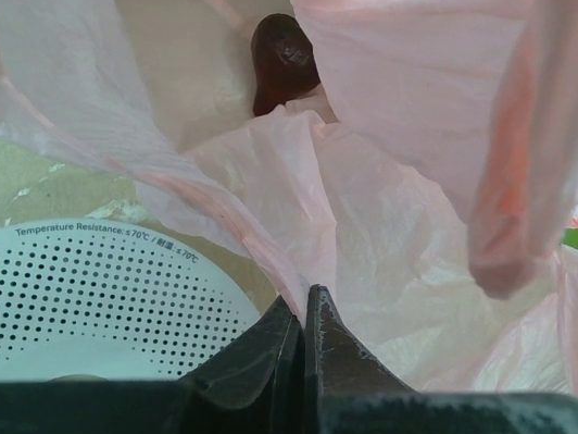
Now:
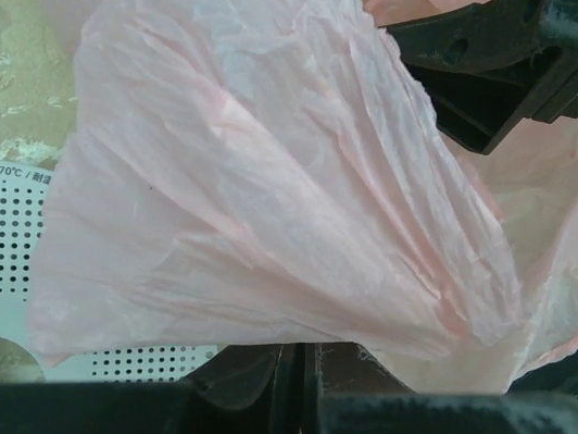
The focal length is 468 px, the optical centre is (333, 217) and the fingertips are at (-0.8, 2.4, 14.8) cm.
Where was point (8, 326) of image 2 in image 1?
[105, 369]
